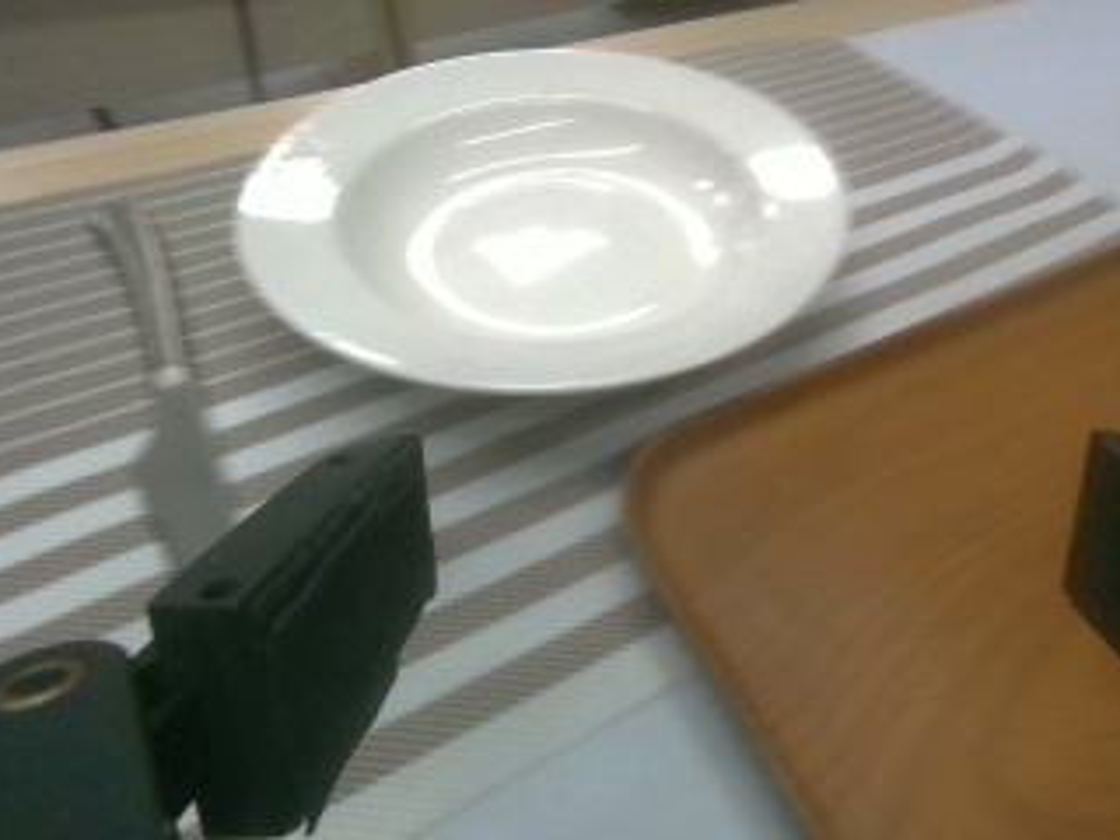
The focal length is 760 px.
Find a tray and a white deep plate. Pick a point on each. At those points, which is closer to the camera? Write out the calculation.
Tray: pixel (848, 509), depth ≈ 22.3 cm
White deep plate: pixel (544, 222), depth ≈ 30.0 cm
Compare the depths: 22.3 < 30.0
Closer: tray
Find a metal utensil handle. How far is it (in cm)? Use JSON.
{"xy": [124, 225], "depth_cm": 29.2}
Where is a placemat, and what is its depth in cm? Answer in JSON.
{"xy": [544, 645], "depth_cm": 19.5}
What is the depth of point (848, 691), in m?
0.189
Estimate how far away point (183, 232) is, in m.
0.295
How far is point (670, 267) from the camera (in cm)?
28.5
